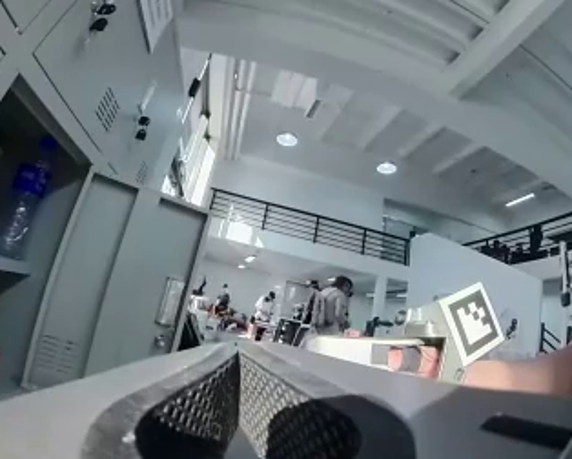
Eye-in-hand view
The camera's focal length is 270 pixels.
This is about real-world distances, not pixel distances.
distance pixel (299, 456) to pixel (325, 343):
18 centimeters.
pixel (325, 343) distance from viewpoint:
25 centimeters.
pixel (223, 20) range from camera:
140 centimeters.
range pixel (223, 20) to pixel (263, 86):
356 centimeters.
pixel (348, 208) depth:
712 centimeters.
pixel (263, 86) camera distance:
470 centimeters.
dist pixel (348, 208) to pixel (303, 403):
725 centimeters.
